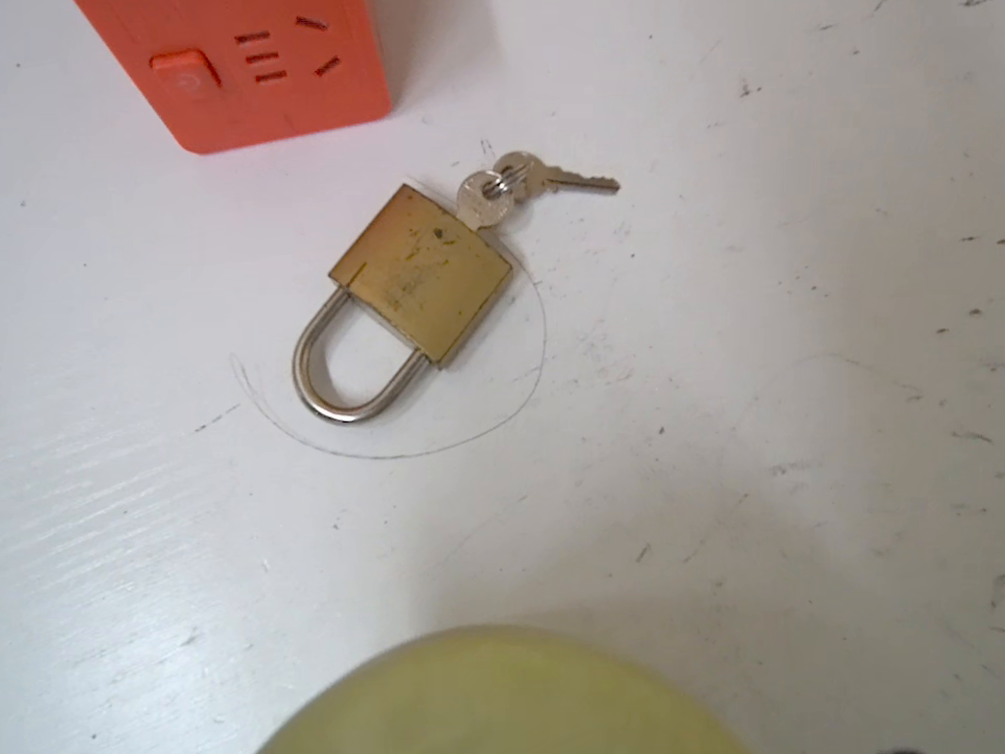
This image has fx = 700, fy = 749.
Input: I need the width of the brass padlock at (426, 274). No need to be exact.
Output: Approximately 4 centimetres.
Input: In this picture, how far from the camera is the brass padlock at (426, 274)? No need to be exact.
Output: 17 centimetres.
